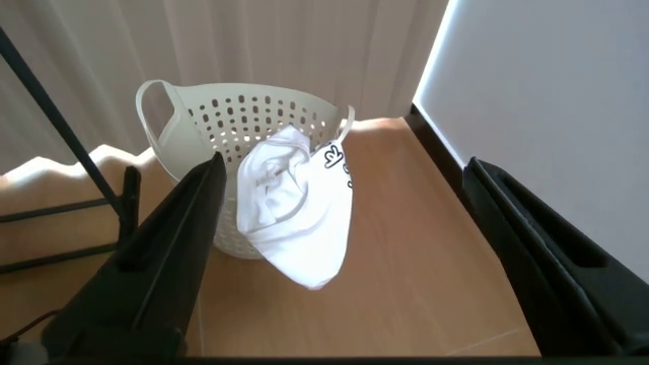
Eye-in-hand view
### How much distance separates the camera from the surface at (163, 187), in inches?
Roughly 40.6 in.

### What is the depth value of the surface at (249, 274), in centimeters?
Roughly 87.1 cm.

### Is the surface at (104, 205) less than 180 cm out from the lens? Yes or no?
Yes.

